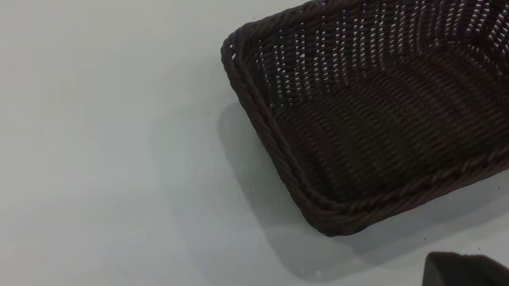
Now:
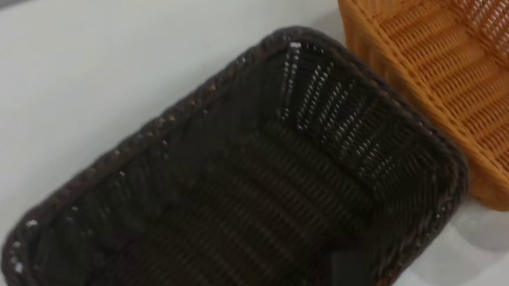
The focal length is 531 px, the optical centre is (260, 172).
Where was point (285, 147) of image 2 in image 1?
[465, 67]
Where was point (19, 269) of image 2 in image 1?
[234, 57]
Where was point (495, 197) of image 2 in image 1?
out of view
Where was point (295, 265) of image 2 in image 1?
[448, 155]
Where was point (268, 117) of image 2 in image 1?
[455, 41]
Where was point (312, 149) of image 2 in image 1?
[491, 74]
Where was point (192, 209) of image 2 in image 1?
[366, 92]
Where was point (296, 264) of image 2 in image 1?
[449, 155]
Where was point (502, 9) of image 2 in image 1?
out of view
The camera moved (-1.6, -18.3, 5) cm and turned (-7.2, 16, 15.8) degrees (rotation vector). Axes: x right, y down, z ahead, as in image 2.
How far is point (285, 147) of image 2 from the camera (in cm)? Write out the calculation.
Match in image 1: (465, 67)
Lens distortion: small
Without the rotation = (465, 67) rotated by (7.2, -16, -15.8) degrees = (270, -27)
Parallax in y = -27 - 147 = -174 px
Pixels from centre = -27 - 172 = -199 px
Depth = (focal length · move down - pixels from centre · move ahead) / parallax = (531 · (-18.3) - (-199) · 5) / (-174) = (-9717.3 - (-995)) / (-174) = -8722.3 / (-174) = 50.1 cm
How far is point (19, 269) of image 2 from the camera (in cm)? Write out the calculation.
Match in image 1: (234, 57)
Lens distortion: small
Without the rotation = (234, 57) rotated by (7.2, -16, -15.8) degrees = (33, 10)
Parallax in y = 10 - 269 = -259 px
Pixels from centre = 10 - 172 = -162 px
Depth = (focal length · move down - pixels from centre · move ahead) / parallax = (531 · (-18.3) - (-162) · 5) / (-259) = (-9717.3 - (-810)) / (-259) = -8907.3 / (-259) = 34.4 cm
